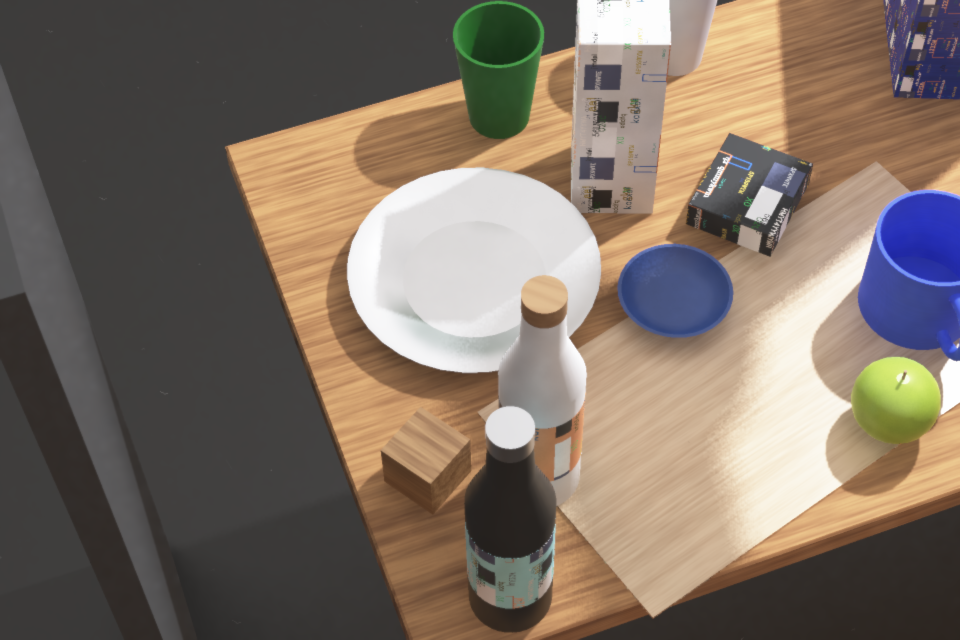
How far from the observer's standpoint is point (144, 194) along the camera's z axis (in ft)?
7.494

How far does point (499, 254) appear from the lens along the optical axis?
1.415 meters

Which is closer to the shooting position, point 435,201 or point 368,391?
point 368,391

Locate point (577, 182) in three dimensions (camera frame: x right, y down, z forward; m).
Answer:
(0.079, -0.111, 1.410)

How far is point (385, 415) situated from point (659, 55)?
340mm

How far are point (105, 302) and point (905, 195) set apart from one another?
3.826 feet

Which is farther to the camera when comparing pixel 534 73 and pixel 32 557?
pixel 32 557

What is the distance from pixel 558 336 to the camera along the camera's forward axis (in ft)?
3.707

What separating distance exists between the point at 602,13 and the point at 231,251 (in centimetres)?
103.0

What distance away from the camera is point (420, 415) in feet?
4.200

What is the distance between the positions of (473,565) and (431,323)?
0.263 meters

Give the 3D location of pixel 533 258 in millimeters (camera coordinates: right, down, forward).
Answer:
(43, -50, 1412)

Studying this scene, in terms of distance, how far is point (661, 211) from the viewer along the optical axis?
1443mm

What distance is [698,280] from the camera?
1.394m

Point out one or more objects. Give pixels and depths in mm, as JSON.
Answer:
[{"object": "bowl", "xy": [675, 290], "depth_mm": 1389}]

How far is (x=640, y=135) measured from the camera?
136.0cm

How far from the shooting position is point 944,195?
1.337 meters

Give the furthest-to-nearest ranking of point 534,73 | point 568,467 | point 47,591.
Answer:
point 47,591, point 534,73, point 568,467
